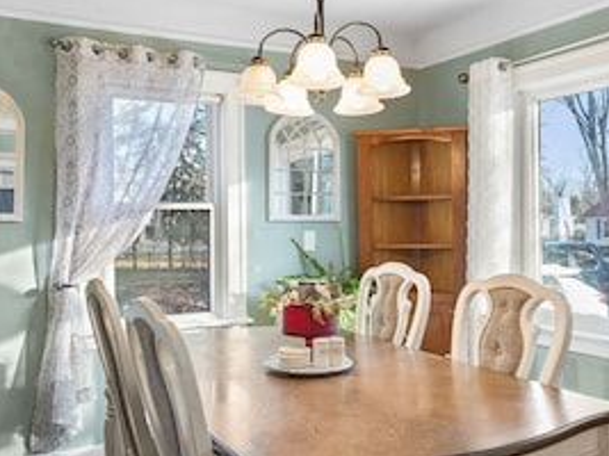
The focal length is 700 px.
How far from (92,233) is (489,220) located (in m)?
2.20

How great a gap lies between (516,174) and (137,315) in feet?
9.72

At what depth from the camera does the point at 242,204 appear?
168 inches

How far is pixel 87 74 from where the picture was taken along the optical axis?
3.70 metres

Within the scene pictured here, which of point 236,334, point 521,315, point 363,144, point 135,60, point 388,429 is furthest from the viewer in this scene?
point 363,144

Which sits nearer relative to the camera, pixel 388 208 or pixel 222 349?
pixel 222 349

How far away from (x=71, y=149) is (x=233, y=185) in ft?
3.19

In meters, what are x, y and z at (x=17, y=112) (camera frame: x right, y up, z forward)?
(-1.47, 0.59, 3.64)

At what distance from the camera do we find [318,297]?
2412 millimetres

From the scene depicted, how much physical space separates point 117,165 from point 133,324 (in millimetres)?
2241

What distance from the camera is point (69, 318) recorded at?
3.67 meters

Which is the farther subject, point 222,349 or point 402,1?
point 402,1

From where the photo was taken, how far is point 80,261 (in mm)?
3732

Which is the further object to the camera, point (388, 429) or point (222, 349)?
point (222, 349)

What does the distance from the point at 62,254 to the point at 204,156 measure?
1.04 metres

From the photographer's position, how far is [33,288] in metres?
3.70

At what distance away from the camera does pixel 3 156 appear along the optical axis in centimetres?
362

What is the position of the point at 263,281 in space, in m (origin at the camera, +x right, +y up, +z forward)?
(-0.25, -0.33, 4.34)

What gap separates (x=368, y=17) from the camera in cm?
435

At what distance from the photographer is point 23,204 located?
3666 mm

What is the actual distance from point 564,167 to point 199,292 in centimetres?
225

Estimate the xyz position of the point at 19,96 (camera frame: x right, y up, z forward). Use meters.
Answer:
(-1.47, 0.68, 3.66)

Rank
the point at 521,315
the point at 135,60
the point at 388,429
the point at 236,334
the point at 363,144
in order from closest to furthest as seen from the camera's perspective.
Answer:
1. the point at 388,429
2. the point at 521,315
3. the point at 236,334
4. the point at 135,60
5. the point at 363,144
